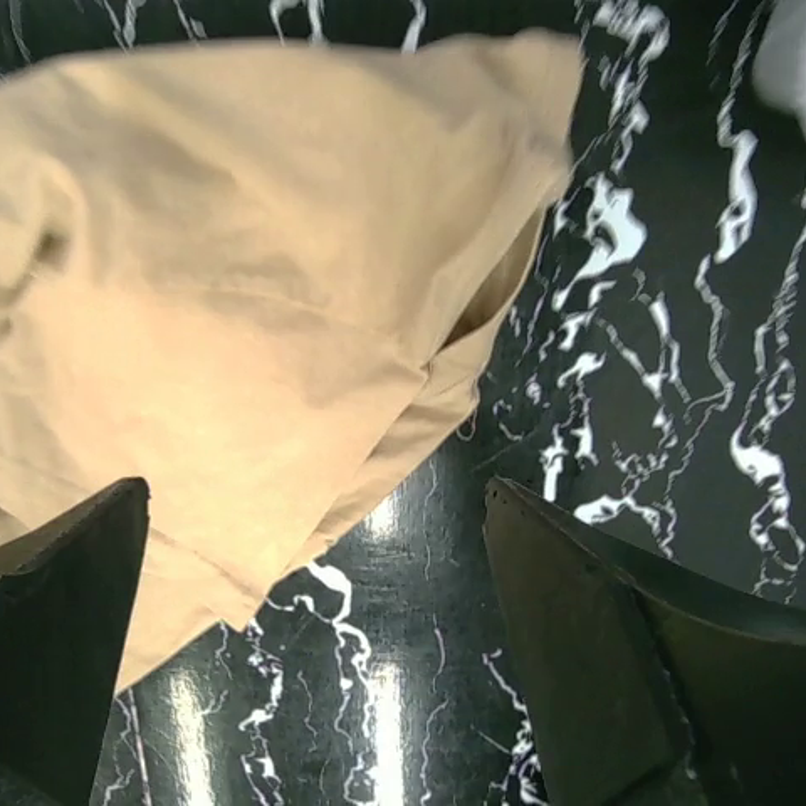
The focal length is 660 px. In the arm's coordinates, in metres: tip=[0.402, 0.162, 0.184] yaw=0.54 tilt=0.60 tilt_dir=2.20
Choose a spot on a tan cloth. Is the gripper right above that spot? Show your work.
Tan cloth: pixel (220, 272)
Going straight down, the gripper lands at: (337, 360)
Error right in the picture ≈ -0.051 m
Error up in the picture ≈ 0.040 m
Picture right, in the arm's axes = (cos(yaw), sin(yaw)) = (cos(0.54), sin(0.54)) = (0.858, 0.514)
Picture up, in the arm's axes = (-sin(yaw), cos(yaw)) = (-0.514, 0.858)
Move = error right × picture right + error up × picture up = -0.051 × (0.858, 0.514) + 0.040 × (-0.514, 0.858) = (-0.064, 0.008) m
New position = tip + move = (0.402, 0.162) + (-0.064, 0.008) = (0.338, 0.170) m
Length of the move = √((-0.064)² + 0.008²) = 0.064 m
Lined up (within 0.02 m)? 0.064 ≥ 0.02, so no
